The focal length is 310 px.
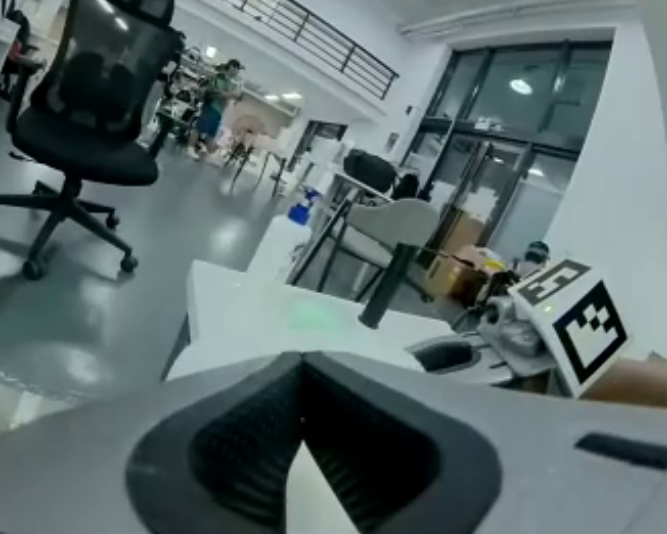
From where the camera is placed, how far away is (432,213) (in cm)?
152.9

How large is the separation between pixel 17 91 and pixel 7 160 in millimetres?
844

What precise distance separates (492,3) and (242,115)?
5.244 metres

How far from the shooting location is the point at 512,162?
14.973 ft

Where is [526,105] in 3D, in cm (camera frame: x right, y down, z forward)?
(335.4, -255.2, 441.7)

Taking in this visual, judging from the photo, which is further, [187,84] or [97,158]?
[187,84]

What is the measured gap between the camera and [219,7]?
4237mm

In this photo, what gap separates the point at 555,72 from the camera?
13.039 ft

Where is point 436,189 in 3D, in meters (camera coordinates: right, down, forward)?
(1.969, -1.409, 5.653)

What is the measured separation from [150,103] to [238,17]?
17.526 ft

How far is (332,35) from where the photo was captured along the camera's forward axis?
5.535m

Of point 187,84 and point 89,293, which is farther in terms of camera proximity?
point 187,84

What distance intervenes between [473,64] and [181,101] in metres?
5.989

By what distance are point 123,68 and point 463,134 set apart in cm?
582.9

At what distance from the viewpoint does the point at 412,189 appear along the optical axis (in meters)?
5.742

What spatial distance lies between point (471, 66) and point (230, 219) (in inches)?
239.76

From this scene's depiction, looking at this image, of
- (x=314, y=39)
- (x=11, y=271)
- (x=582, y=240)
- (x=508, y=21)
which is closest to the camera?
(x=11, y=271)

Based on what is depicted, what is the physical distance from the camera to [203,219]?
2.076 metres

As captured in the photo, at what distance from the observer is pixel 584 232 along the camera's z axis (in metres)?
3.314

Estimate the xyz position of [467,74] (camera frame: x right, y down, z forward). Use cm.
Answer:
(291.0, -384.4, 548.2)

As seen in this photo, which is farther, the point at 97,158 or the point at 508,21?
the point at 508,21

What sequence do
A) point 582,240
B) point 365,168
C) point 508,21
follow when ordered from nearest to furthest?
point 365,168, point 582,240, point 508,21

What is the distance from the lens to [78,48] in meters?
0.769
